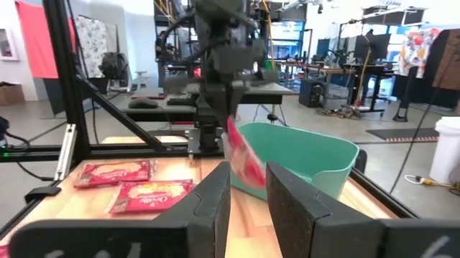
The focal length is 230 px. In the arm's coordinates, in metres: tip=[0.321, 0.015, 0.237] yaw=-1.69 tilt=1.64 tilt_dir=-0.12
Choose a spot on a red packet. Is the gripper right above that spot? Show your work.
Red packet: pixel (151, 196)
Going straight down, the gripper lands: below the picture
Error right in the picture ≈ -0.161 m
Error up in the picture ≈ 0.320 m
Picture right, in the arm's axes = (cos(yaw), sin(yaw)) = (cos(-1.69), sin(-1.69)) = (-0.119, -0.993)
Picture up, in the arm's axes = (-sin(yaw), cos(yaw)) = (0.993, -0.119)
Move = error right · picture right + error up · picture up = -0.161 · (-0.119, -0.993) + 0.320 · (0.993, -0.119) = (0.337, 0.122) m
Target = tip + move = (0.321, 0.015) + (0.337, 0.122) = (0.658, 0.137) m
Distance to move = √(0.337² + 0.122²) = 0.358 m
Lined up (within 0.02 m)? 0.358 ≥ 0.02, so no
